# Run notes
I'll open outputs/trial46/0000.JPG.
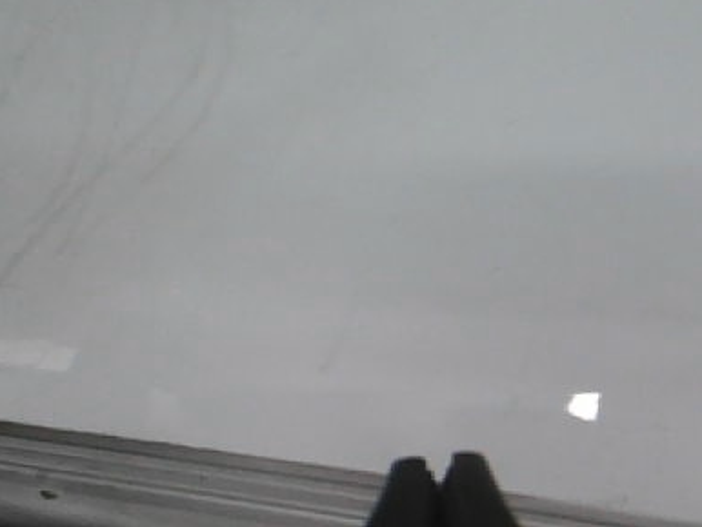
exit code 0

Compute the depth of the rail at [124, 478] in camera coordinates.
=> about 17.5 cm
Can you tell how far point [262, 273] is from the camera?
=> about 17.5 cm
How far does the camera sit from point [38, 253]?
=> about 18.8 cm
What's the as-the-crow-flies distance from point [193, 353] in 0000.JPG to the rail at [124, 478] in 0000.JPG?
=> about 2.7 cm
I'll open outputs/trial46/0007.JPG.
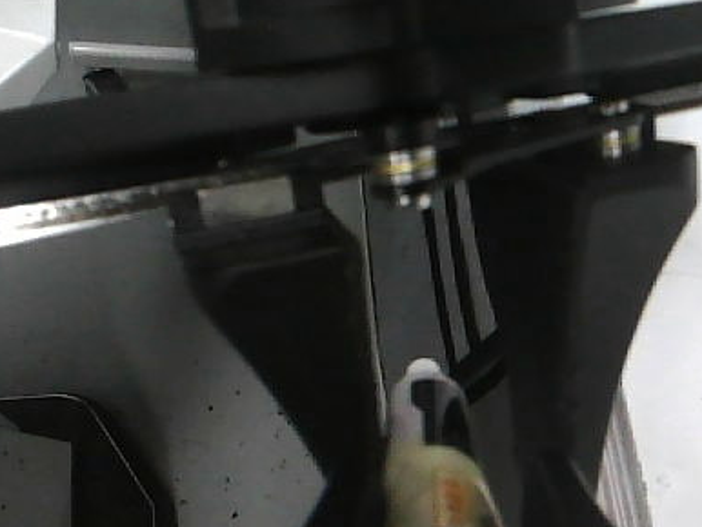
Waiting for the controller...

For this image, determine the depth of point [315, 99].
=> about 10.8 cm
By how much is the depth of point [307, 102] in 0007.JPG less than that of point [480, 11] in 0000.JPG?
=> 5.6 cm
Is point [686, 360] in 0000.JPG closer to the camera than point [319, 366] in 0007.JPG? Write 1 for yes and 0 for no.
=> 0
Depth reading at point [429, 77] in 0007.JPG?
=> about 10.5 cm
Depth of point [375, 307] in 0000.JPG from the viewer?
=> about 16.8 cm
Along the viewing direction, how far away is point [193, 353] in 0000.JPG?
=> about 17.7 cm
